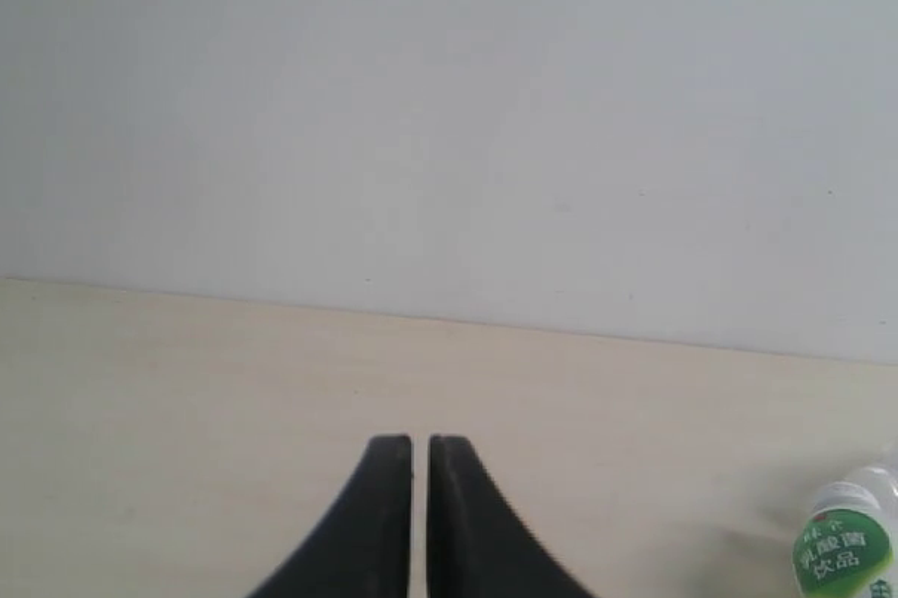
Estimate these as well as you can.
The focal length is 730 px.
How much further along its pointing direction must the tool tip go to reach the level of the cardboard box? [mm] Cardboard box not found.
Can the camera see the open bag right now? No.
Is the white bottle at pixel (852, 572) located on the left relative to the gripper in this image? No.
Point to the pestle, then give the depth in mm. No pestle visible.
